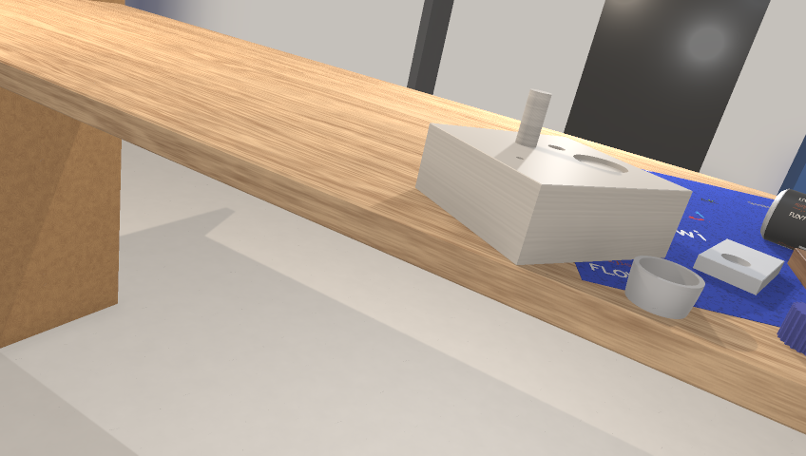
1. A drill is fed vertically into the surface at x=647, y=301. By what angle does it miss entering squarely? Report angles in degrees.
83°
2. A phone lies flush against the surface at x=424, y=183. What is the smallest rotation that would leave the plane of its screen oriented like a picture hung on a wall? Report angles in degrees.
0°
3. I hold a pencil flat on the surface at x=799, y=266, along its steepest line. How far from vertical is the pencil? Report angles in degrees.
0°
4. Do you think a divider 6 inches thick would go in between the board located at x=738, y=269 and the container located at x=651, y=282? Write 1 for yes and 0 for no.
0
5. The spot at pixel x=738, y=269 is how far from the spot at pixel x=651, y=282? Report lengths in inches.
5 inches
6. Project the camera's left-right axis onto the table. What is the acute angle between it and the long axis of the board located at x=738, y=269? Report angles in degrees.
46°
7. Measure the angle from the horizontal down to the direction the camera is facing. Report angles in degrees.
21°
